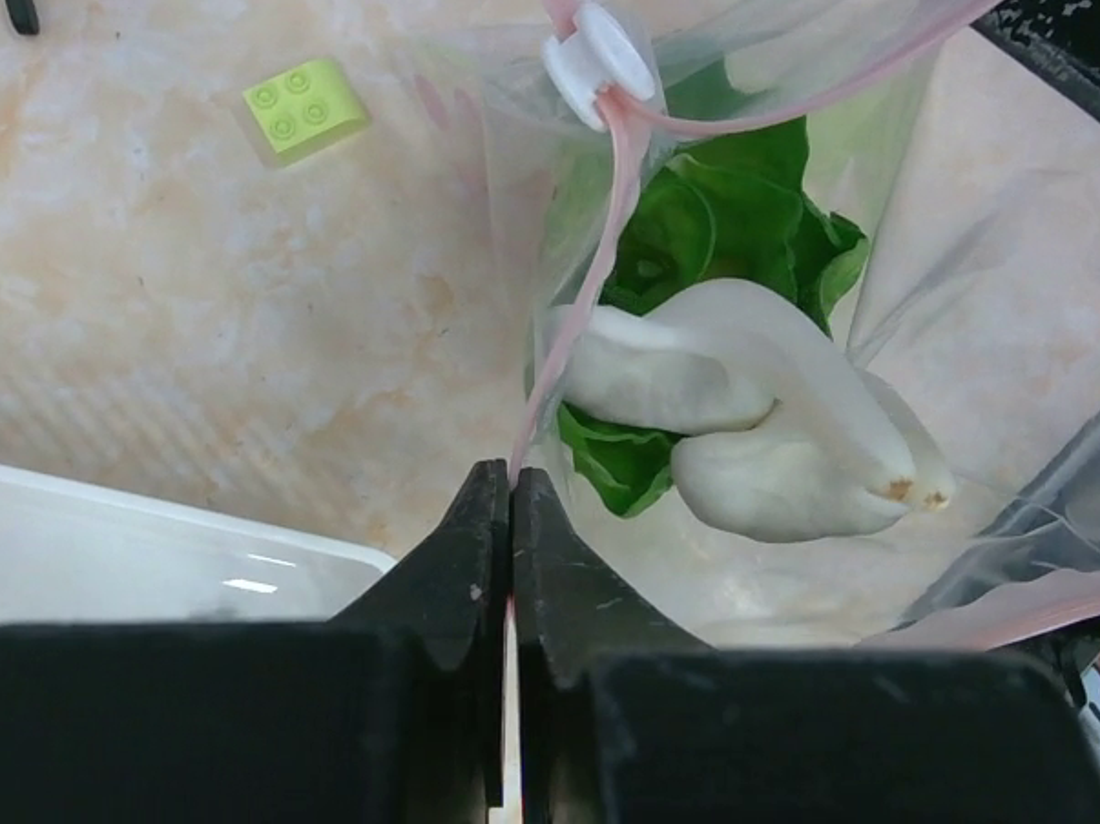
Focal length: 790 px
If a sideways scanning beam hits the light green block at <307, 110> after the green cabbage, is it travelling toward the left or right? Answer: left
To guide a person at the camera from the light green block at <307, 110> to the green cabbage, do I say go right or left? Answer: right
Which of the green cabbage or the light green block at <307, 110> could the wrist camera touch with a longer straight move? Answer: the light green block
